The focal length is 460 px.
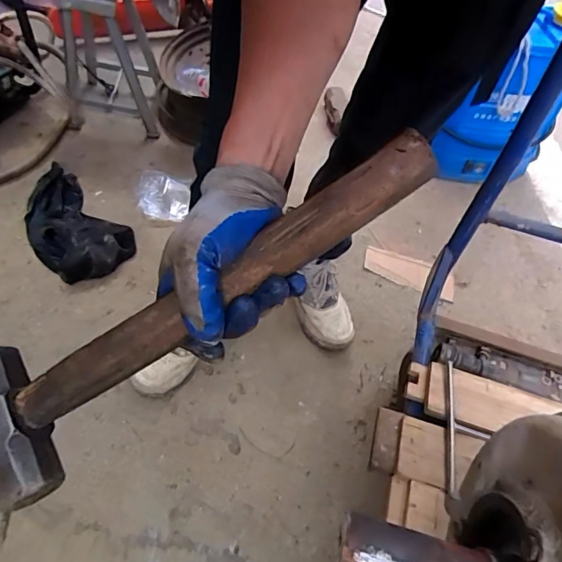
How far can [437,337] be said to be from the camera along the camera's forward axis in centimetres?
76.6

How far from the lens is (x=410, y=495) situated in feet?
1.864

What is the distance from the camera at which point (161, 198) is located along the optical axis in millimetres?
1129

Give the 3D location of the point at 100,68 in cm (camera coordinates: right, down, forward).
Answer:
(-48.4, -56.8, 122.6)

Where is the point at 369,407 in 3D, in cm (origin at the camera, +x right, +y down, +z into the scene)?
(17.9, 25.5, 94.6)

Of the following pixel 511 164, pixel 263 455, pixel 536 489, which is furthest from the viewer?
pixel 263 455

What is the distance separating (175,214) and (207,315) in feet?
2.903

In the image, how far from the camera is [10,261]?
964 millimetres

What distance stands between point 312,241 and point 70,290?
2.643ft

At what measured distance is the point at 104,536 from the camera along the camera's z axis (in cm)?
73.2

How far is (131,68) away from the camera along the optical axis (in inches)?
42.69

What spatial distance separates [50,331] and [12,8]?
2.316ft

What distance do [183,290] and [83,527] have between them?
2.039 feet

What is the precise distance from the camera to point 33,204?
3.366 feet

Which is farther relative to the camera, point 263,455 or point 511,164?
point 263,455

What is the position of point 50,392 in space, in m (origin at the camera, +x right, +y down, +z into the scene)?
(-0.169, 0.081, 0.342)

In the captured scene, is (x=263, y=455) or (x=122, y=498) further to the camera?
(x=263, y=455)

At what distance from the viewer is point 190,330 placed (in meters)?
0.317

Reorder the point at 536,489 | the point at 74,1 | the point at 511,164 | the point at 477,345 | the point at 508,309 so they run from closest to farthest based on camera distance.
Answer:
the point at 536,489 < the point at 511,164 < the point at 477,345 < the point at 74,1 < the point at 508,309

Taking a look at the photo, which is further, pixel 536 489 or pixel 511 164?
pixel 511 164

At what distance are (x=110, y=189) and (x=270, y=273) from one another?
0.958m

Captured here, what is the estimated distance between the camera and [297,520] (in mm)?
790

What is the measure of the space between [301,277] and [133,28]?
1.098 m
